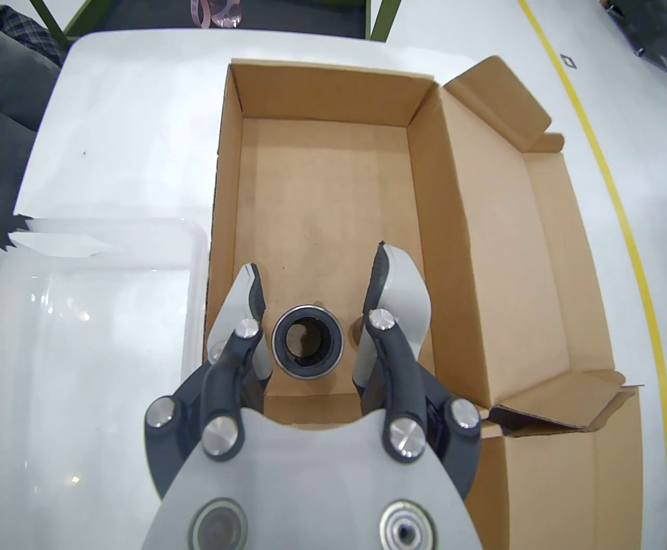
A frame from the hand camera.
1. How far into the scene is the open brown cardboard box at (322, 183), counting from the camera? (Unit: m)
The depth is 0.279 m.
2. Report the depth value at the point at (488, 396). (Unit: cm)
Around 18.3 cm.
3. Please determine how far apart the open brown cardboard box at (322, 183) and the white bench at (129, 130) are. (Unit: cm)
23.1 cm
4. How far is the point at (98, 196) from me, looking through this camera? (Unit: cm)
25.4 cm or so.
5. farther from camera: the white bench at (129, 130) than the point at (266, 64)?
yes
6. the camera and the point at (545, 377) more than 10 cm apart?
yes
